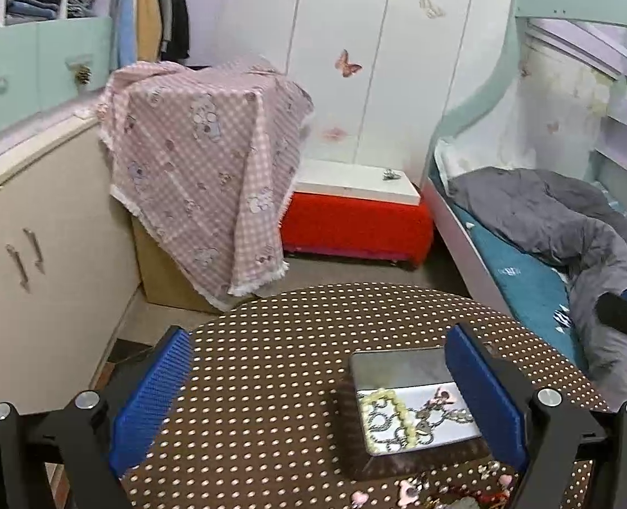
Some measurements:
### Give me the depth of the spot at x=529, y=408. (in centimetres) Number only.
6.6

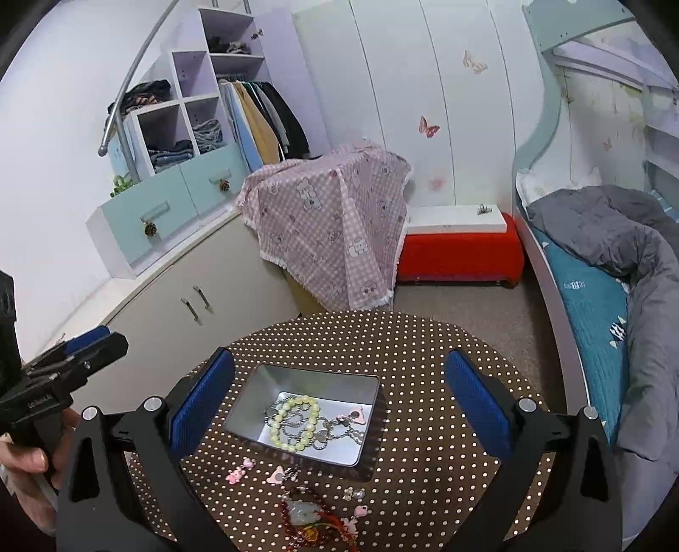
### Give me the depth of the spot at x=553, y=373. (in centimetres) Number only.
76.6

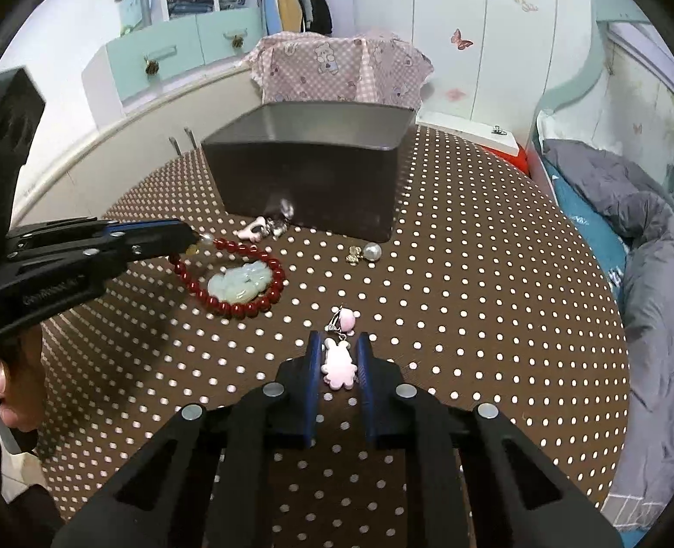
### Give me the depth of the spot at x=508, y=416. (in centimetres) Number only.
9.7

